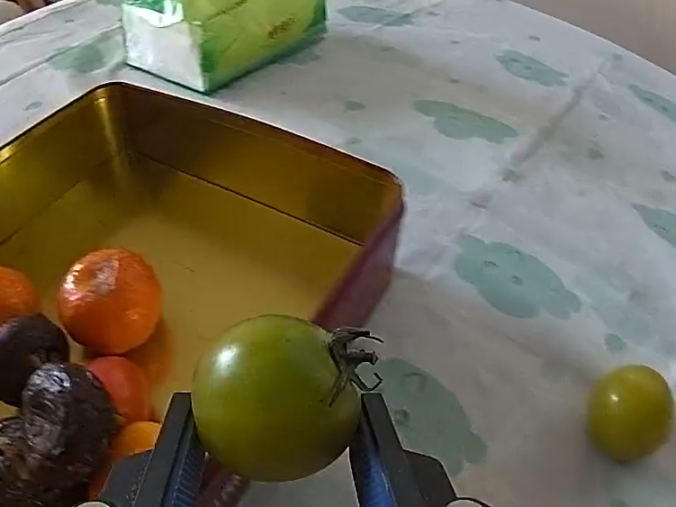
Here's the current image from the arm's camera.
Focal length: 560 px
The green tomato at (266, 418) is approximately 31 millimeters in width.
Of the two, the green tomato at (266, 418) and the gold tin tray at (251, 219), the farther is the gold tin tray.
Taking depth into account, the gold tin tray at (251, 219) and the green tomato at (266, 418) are 180 millimeters apart.
